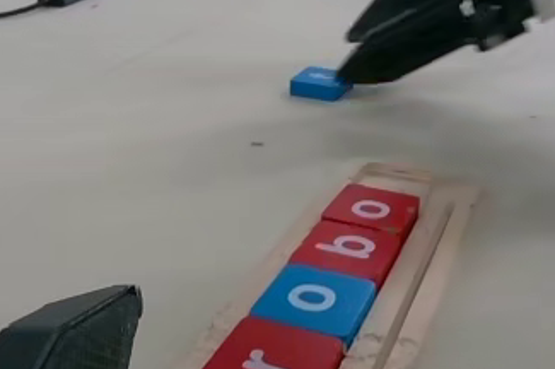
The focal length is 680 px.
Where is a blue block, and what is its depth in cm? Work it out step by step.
Position in the image: (309, 298)
Endpoints: (270, 285), (366, 316)
Size in pixels = sqrt((366 - 270)^2 + (316 - 285)^2) = 101 px
Physical size ≈ 3.6 cm
Depth = focal length * physical size / size in pixels = 680 * 3.6 / 101 = 24.2 cm
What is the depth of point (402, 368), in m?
0.209
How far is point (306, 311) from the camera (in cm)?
22.0
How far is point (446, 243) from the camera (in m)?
0.276
